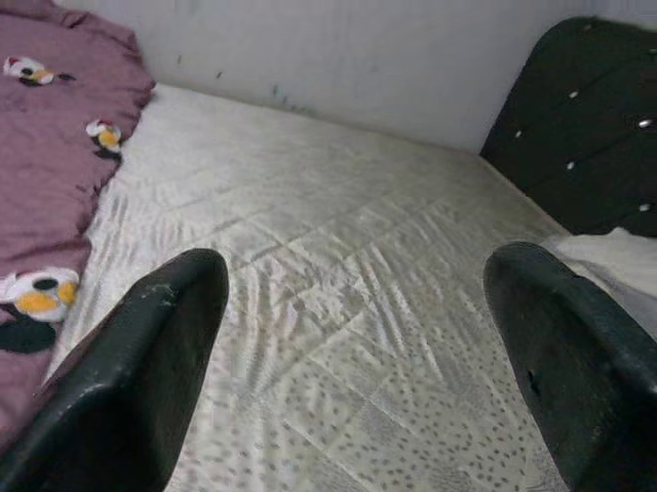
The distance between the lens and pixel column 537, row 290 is 8 centimetres.
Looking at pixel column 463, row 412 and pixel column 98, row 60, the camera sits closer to pixel column 463, row 412.
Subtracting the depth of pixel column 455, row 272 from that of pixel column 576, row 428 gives -79 centimetres.
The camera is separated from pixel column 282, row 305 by 63 centimetres.
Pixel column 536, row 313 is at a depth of 8 centimetres.
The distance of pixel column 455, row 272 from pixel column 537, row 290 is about 81 centimetres.
